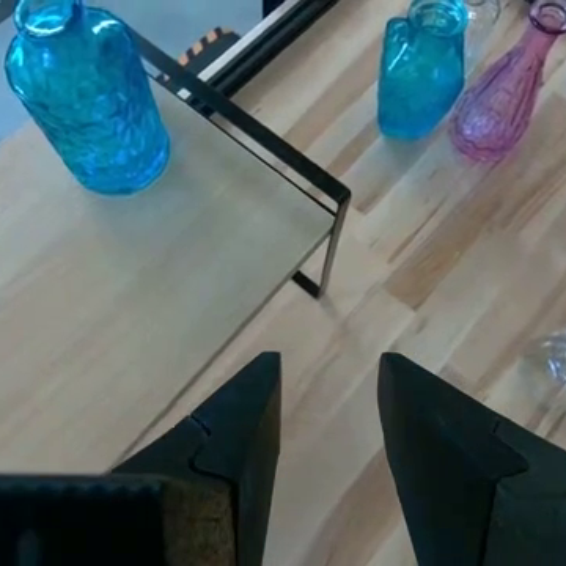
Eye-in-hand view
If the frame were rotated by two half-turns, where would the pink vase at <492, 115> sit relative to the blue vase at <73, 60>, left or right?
Right
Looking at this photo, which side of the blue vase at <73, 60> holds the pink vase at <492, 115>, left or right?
Right
